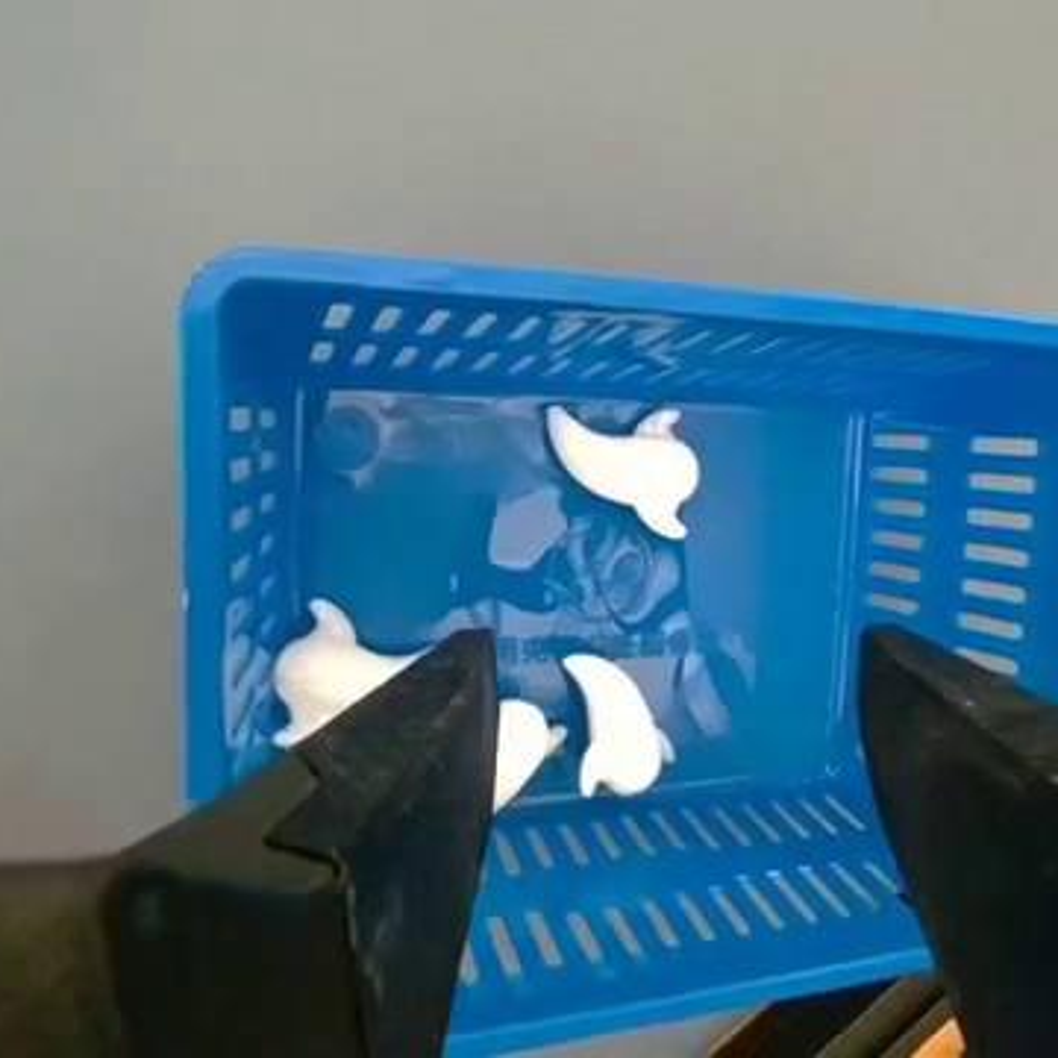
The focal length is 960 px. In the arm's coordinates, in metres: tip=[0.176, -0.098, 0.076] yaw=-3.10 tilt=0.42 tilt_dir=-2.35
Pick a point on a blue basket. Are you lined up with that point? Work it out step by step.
Blue basket: pixel (636, 630)
Spot straight below the gripper: (502, 583)
Error right in the image ≈ 0.030 m
Error up in the image ≈ -0.011 m
Image right, in the arm's axes = (cos(yaw), sin(yaw)) = (cos(-3.10), sin(-3.10)) = (-0.999, -0.042)
Image up, in the arm's axes = (-sin(yaw), cos(yaw)) = (0.042, -0.999)
Move = error right × image right + error up × image up = 0.030 × (-0.999, -0.042) + (-0.011) × (0.042, -0.999) = (-0.030, 0.010) m
Goal = tip + move = (0.176, -0.098) + (-0.030, 0.010) = (0.146, -0.088) m
Length of the move = √((-0.030)² + 0.010²) = 0.032 m
Lined up (within 0.02 m)? 0.032 ≥ 0.02, so no
